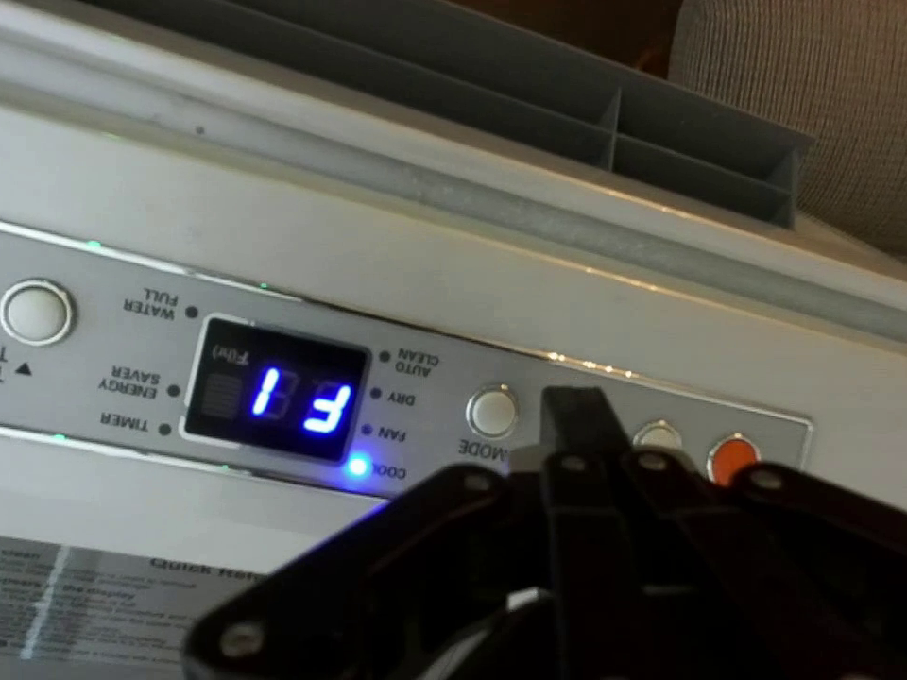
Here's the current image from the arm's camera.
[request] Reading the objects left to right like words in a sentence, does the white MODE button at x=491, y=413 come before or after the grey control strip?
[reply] after
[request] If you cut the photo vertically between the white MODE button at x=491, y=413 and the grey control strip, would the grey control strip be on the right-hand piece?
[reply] no
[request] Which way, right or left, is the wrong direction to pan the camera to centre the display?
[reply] right
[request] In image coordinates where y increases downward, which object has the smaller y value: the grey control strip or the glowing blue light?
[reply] the grey control strip
